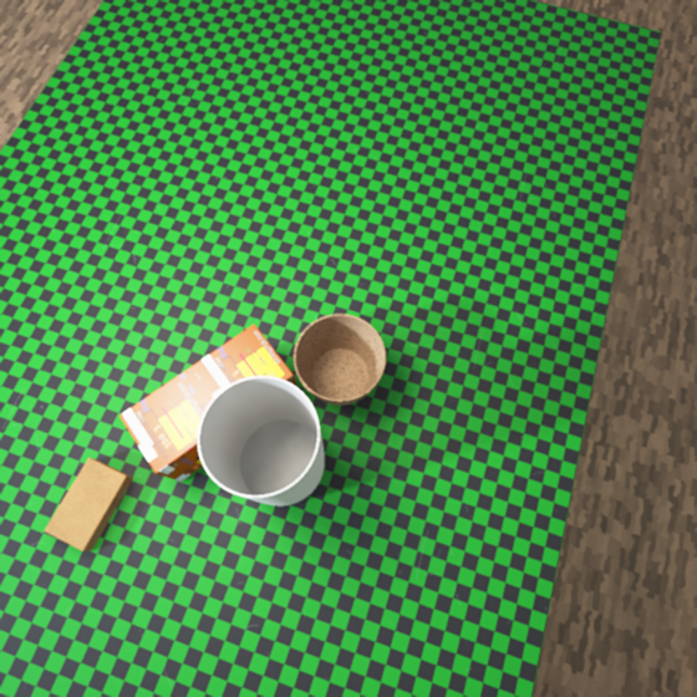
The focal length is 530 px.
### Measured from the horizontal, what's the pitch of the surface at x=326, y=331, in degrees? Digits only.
80

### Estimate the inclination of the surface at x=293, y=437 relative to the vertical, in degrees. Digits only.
90

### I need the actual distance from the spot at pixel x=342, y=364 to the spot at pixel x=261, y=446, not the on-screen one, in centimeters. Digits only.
12.9

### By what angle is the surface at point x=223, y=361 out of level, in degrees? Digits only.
0

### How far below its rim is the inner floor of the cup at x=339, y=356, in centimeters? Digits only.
6.8

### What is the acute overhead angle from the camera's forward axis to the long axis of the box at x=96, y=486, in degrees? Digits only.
23

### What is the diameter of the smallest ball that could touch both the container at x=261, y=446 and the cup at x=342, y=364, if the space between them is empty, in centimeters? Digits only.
2.1

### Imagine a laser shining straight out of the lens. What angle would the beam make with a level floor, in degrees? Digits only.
71

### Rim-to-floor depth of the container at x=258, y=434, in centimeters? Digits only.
16.3

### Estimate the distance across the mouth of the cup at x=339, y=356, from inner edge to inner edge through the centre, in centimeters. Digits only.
9.0

